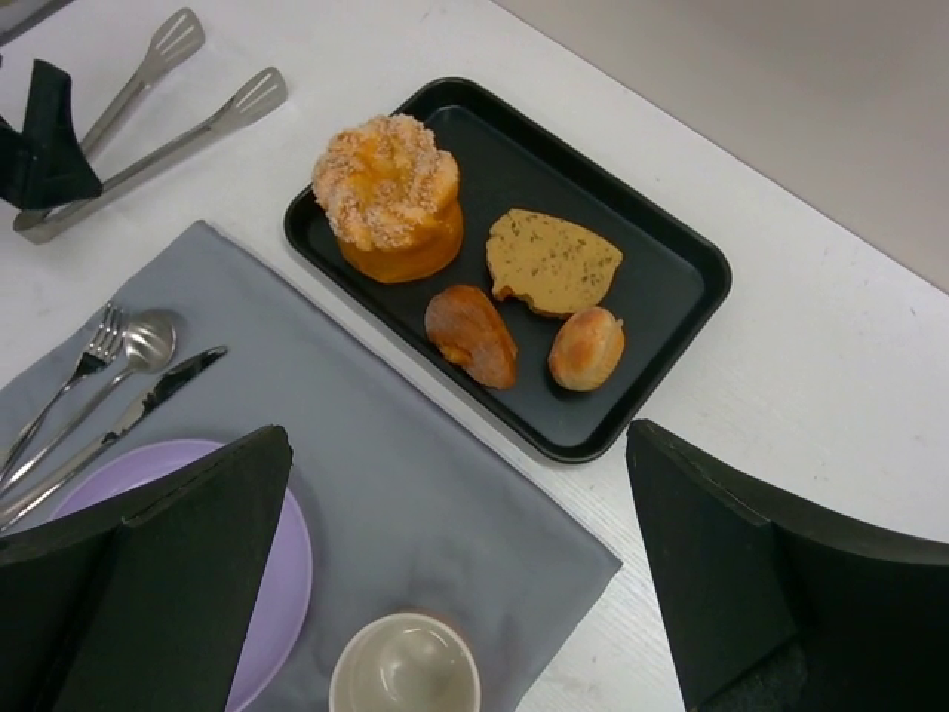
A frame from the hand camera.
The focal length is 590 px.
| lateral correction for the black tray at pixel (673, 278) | right 0.181 meters |
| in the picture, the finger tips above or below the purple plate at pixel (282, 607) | above |
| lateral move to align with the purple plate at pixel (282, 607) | left 0.131 meters |
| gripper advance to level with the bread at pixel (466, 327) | 0.244 meters |
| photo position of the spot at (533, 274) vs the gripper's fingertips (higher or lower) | higher |
